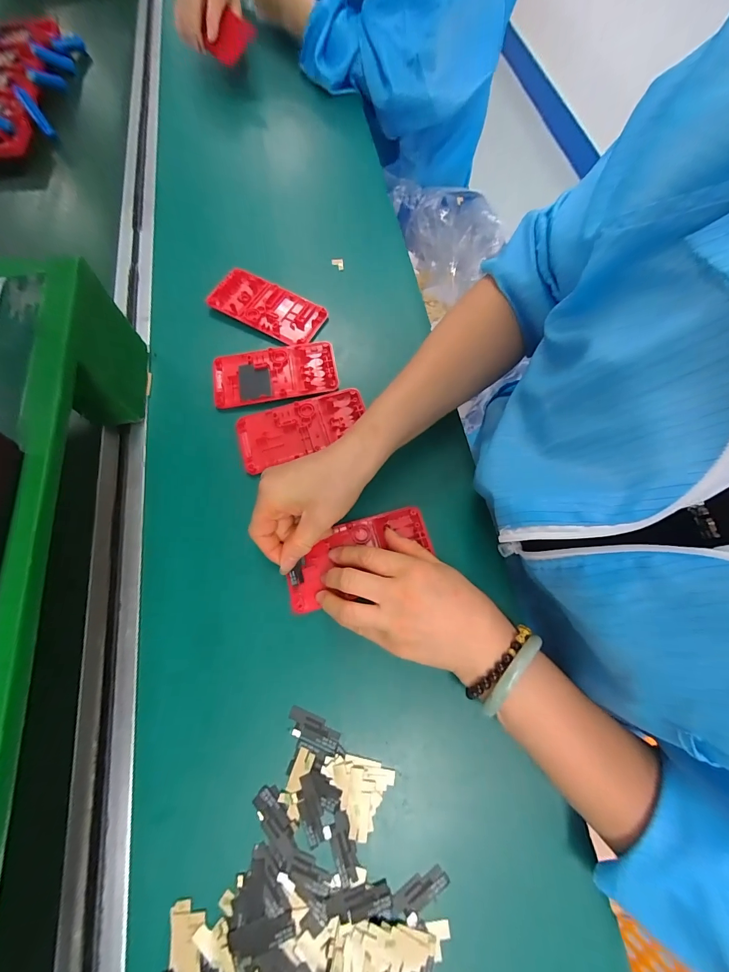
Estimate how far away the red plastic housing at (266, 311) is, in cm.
41.4
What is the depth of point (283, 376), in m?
0.371
